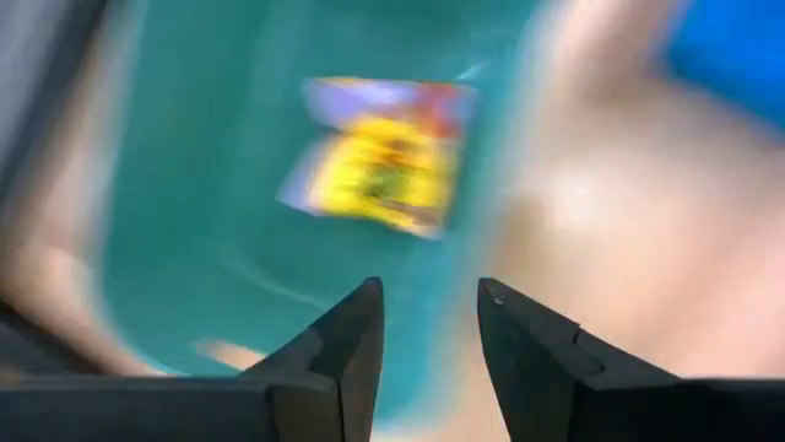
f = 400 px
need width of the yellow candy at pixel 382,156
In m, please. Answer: 0.071 m
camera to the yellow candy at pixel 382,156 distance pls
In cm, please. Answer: 18.9 cm
